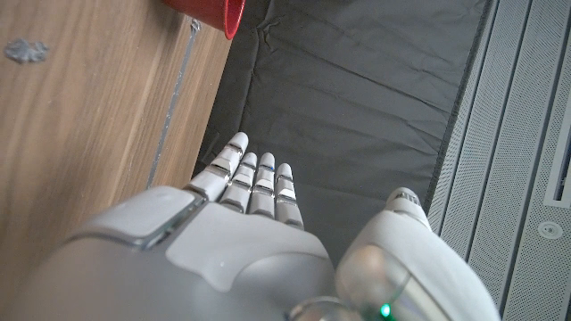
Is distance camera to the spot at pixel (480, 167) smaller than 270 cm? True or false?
true
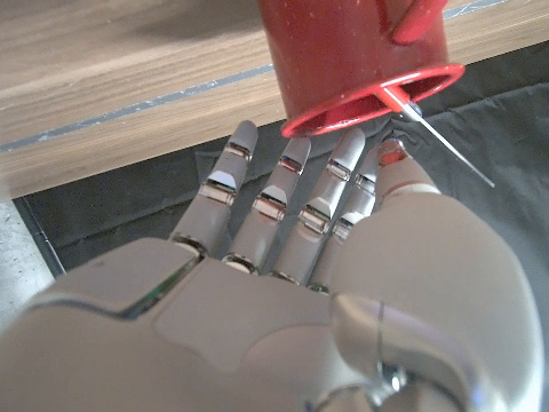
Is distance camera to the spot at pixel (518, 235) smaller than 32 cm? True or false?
false
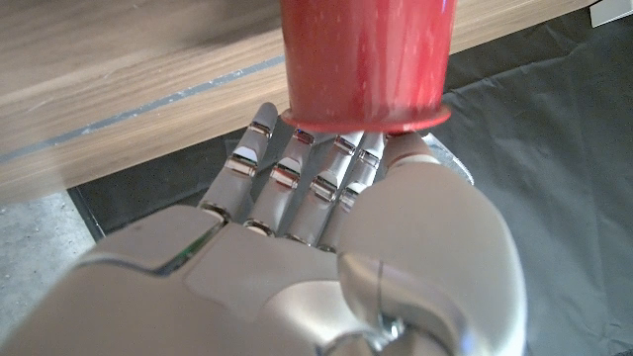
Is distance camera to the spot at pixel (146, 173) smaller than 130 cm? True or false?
true
